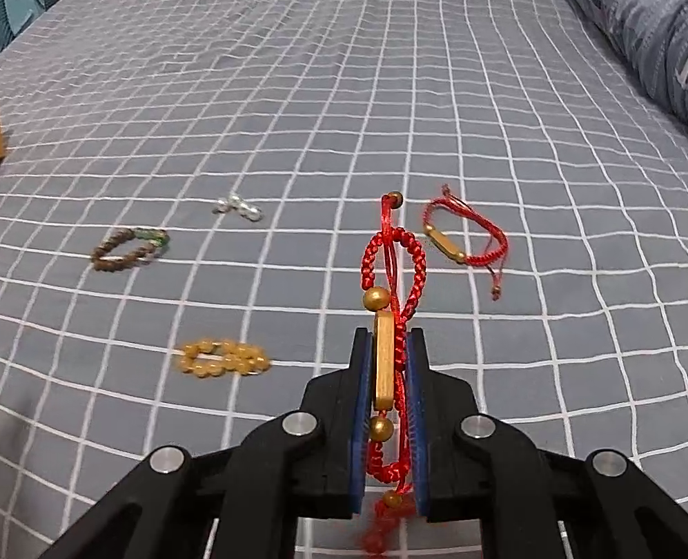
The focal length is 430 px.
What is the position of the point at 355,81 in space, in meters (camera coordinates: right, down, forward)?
(0.011, -0.252, 0.503)

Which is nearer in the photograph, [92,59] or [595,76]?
[595,76]

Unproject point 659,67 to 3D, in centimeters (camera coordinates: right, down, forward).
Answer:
(44.1, -29.4, 42.1)

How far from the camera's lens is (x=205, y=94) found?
19.52 inches

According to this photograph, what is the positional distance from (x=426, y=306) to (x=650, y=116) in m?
0.474

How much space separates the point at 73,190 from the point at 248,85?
10.36 inches

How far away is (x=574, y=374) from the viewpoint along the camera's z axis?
9.29 inches

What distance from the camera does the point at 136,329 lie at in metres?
0.273

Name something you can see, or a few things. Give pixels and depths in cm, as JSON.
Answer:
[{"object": "gold bar", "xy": [385, 362], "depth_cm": 10.7}]

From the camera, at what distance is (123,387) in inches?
9.72

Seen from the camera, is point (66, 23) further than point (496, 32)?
Yes

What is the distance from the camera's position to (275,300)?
0.285m

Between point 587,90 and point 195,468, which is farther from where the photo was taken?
point 587,90

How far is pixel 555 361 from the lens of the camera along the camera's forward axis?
243 millimetres

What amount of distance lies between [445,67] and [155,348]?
0.507 m

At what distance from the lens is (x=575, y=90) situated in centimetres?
48.7

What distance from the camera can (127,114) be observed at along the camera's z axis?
0.480m

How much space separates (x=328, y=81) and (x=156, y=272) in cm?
34.4
